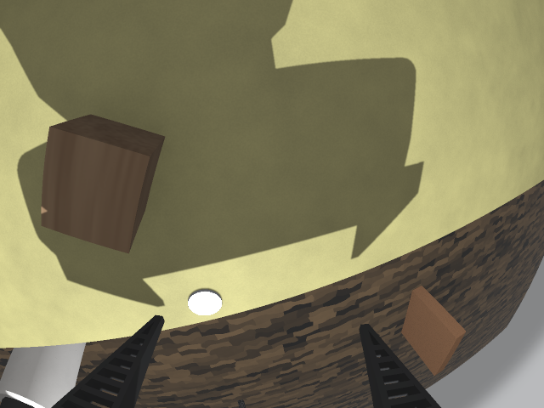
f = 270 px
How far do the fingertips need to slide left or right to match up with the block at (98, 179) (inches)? left 1.8
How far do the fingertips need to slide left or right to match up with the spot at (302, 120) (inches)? right 0.7
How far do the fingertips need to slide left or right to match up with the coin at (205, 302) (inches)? left 1.3
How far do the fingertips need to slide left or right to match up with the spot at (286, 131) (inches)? right 0.5
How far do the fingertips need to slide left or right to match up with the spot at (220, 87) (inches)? left 0.6
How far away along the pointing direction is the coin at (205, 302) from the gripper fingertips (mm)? 14
